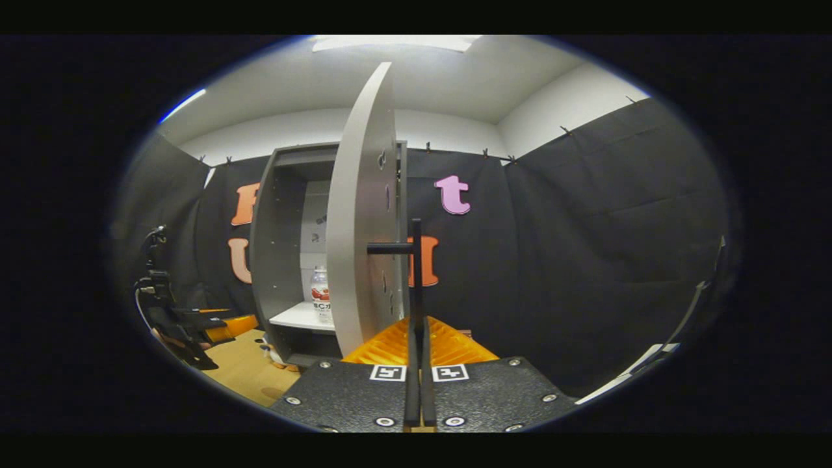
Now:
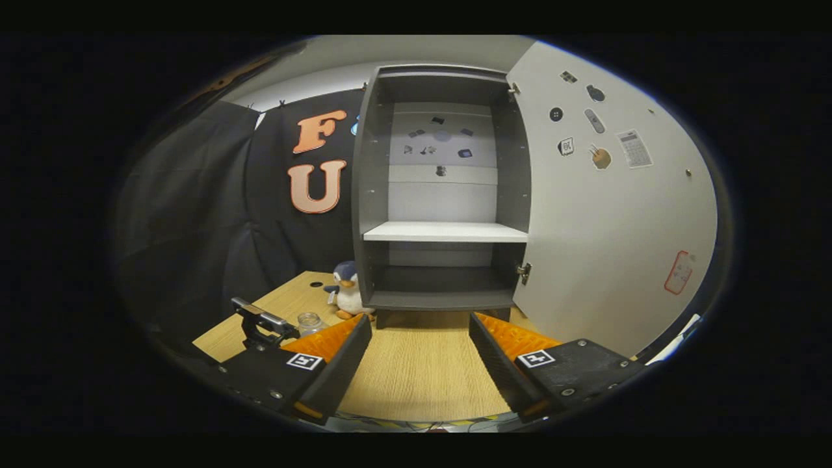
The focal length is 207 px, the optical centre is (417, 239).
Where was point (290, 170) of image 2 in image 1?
[230, 241]
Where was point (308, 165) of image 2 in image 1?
[243, 239]
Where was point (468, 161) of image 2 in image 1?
hidden
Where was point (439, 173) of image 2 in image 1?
hidden
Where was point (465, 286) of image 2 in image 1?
hidden
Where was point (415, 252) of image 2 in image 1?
hidden
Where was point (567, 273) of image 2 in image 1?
hidden
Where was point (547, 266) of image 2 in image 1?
hidden
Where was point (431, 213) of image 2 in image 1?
hidden
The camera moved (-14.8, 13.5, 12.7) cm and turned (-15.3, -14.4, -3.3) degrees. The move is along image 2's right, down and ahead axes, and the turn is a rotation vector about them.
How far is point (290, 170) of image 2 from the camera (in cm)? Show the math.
Match in image 1: (230, 241)
Lens distortion: too large to triangulate
Estimated depth ≈ 97.8 cm
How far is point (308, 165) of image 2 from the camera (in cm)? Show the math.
Match in image 1: (243, 239)
Lens distortion: too large to triangulate
Estimated depth ≈ 96.8 cm
